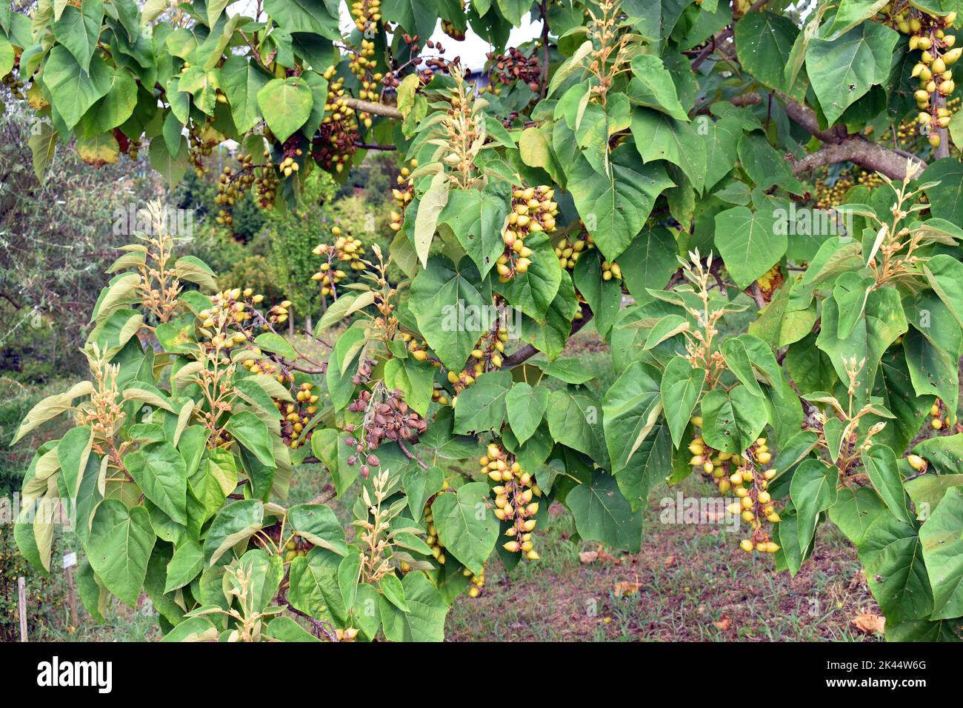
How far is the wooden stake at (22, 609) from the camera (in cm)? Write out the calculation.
Endpoints: (20, 576), (24, 642)
Actual span ~ 34.1 cm
Span in the image = sqrt((24 - 20)**2 + (642 - 576)**2) = 66 px
Focal length ~ 760 px
Depth = focal length * actual span / span in the image = 760 * 34.1 / 66 = 392.7 cm
